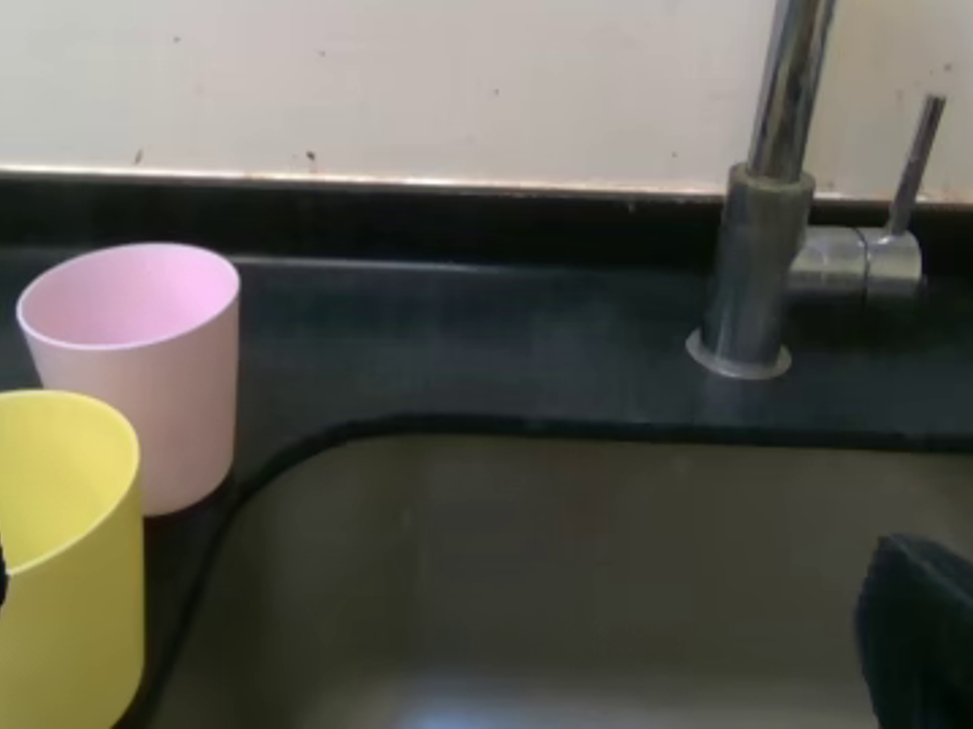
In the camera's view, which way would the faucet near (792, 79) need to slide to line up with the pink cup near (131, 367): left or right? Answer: left
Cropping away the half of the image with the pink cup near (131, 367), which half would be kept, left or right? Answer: right
